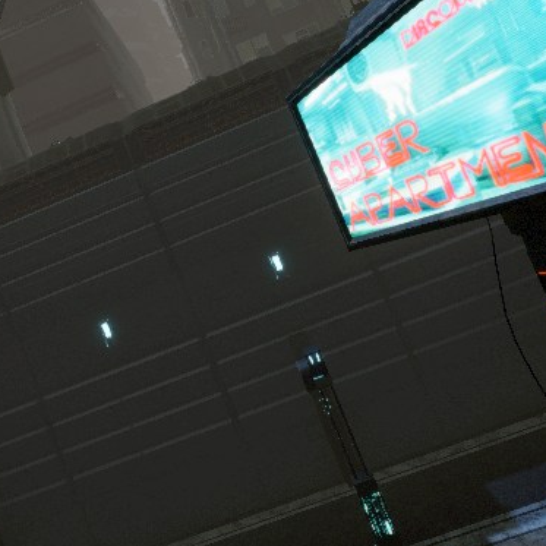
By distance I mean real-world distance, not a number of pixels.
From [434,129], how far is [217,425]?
14.2 metres

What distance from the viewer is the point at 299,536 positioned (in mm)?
14242

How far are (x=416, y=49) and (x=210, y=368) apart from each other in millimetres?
13634

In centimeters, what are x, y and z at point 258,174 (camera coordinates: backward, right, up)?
(-1520, -54, 326)

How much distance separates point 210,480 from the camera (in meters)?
16.1

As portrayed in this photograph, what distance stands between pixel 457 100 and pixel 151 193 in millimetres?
13253

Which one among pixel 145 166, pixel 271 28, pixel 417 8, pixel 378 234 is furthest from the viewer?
pixel 271 28

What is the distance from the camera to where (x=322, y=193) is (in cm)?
1527

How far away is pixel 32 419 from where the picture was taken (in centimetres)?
1549

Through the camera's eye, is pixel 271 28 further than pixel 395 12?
Yes

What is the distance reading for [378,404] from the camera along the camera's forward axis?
1607cm

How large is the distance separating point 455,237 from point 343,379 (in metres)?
5.75

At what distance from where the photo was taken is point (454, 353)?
51.8ft

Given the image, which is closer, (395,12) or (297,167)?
(395,12)

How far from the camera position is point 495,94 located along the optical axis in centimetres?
283

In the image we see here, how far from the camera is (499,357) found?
1608 centimetres

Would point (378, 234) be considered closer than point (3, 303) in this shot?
Yes

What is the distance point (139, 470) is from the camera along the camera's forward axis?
15.7 m

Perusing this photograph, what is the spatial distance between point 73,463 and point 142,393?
132 inches

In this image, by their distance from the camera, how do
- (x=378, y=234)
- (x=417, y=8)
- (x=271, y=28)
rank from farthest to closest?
(x=271, y=28) → (x=378, y=234) → (x=417, y=8)

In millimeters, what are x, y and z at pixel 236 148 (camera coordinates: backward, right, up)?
(-15048, -1254, 4127)

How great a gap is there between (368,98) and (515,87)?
107 centimetres

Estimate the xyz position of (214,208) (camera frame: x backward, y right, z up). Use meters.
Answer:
(-15.17, -1.99, 2.16)
